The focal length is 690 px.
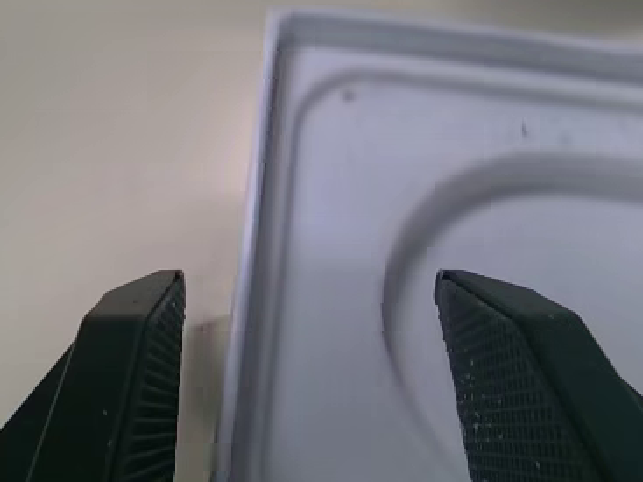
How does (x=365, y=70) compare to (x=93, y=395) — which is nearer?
(x=93, y=395)

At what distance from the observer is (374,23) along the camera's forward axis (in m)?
0.127

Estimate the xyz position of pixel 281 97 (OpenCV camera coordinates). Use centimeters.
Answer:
(-0.7, -2.5, 12.2)

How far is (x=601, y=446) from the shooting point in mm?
64

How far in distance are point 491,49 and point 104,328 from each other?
0.091 meters

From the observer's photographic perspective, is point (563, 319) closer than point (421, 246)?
Yes

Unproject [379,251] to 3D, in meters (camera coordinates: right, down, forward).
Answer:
(0.009, 0.002, 0.114)

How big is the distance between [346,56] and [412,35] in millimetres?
13

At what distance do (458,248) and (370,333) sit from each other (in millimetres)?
22

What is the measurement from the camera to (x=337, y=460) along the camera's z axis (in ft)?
0.324

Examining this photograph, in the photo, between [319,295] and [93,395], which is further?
[319,295]

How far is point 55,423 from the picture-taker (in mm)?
63

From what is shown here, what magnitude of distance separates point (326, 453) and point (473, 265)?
0.133ft

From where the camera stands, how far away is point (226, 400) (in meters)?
0.100

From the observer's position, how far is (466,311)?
0.093m

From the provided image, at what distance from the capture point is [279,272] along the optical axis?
109 millimetres

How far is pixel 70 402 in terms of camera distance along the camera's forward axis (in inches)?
2.56

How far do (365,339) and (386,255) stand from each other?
0.049 feet

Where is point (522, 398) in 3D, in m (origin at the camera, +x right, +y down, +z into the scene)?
(0.021, 0.017, 0.076)

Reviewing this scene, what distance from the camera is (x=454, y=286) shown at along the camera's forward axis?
3.75 inches
